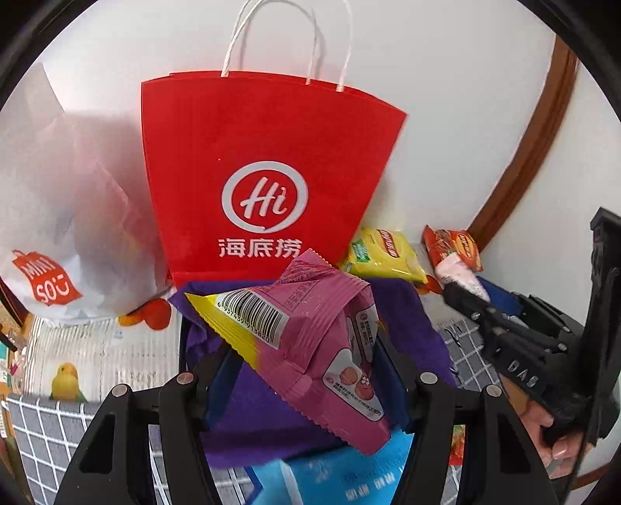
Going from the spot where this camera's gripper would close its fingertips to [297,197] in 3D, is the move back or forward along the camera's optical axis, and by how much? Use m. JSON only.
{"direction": "forward", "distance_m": 0.098}

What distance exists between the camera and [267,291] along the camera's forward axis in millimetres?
94

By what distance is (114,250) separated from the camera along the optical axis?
192 mm

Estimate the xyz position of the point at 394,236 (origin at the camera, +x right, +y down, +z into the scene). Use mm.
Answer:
(168, -63, 429)

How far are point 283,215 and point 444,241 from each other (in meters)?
0.396

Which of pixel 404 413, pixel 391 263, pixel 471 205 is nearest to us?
pixel 404 413

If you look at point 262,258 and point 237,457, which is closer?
point 237,457

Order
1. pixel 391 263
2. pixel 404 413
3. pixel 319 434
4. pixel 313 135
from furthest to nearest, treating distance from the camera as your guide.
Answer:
pixel 391 263 > pixel 319 434 > pixel 313 135 > pixel 404 413

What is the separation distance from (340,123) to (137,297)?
0.992 feet

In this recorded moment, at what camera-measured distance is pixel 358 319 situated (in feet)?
0.321

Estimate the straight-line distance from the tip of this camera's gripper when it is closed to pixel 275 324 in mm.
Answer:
49

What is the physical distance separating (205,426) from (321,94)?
0.215 m

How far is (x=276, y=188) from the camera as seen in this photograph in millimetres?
216

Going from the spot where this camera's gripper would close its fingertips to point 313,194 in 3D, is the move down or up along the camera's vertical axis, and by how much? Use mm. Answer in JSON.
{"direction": "up", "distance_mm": 110}

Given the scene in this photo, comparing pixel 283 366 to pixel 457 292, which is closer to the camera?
pixel 283 366

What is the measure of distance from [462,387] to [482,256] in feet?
1.415

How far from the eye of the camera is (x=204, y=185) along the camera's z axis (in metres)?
0.193

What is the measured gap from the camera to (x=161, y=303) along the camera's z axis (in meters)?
0.284

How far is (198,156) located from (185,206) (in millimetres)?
55

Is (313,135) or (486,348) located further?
(313,135)

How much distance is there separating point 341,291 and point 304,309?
0.016 m

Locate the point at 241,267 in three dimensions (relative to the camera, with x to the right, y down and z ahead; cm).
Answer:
(-7.9, -0.2, 28.5)

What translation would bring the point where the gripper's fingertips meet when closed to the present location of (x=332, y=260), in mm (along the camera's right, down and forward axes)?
(35, -47, 182)

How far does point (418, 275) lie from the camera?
40.6 cm

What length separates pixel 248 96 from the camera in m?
0.142

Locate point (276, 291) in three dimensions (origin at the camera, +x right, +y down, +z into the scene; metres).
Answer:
(-0.012, 0.008, 0.094)

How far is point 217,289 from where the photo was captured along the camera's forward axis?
0.932 feet
